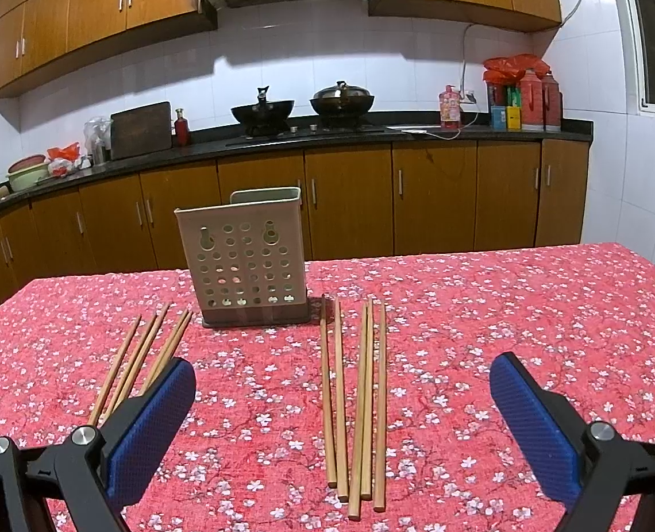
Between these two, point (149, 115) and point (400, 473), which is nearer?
point (400, 473)

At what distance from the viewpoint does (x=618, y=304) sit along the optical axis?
36.2 centimetres

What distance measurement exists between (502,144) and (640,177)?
761 millimetres

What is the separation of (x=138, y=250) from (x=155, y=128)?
79.2 cm

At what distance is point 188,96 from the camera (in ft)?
5.97

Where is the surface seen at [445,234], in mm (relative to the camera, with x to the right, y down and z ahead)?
(571, -151, 1650)

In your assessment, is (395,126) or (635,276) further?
(395,126)

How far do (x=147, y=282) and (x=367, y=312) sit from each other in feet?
1.19

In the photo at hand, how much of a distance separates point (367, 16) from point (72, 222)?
2003 millimetres

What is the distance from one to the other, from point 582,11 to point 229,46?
2.08 m

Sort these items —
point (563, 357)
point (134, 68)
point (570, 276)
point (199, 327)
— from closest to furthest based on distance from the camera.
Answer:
point (563, 357) → point (199, 327) → point (570, 276) → point (134, 68)

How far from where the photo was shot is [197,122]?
1.89 meters

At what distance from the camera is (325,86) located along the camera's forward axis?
186.2 cm

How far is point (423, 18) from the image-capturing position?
1721 millimetres

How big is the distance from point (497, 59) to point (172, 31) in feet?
6.46

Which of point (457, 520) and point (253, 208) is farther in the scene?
point (253, 208)

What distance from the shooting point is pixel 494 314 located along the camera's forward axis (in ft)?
1.27

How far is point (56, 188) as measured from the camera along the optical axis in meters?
1.40

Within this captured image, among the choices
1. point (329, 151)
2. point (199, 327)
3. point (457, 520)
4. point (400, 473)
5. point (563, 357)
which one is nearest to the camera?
point (457, 520)

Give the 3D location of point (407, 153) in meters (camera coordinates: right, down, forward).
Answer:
(0.350, -0.497, 1.490)

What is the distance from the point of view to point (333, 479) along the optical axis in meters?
0.21

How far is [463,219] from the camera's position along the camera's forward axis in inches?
63.91

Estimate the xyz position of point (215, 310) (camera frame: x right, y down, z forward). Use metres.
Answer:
(-0.132, 0.053, 0.402)
